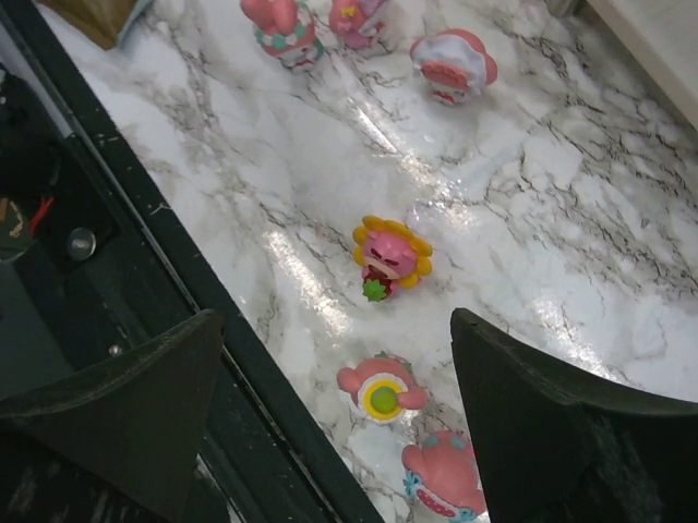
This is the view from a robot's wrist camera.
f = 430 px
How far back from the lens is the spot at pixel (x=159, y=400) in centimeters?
10.2

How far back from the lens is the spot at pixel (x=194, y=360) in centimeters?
12.4

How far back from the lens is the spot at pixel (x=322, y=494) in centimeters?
33.1

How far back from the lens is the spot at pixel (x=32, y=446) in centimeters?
6.2

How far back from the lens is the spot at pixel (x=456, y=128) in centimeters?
32.0

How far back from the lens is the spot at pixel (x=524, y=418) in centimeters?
8.6

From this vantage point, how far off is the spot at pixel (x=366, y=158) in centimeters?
33.5

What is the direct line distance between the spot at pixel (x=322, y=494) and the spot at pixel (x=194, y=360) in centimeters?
25.8

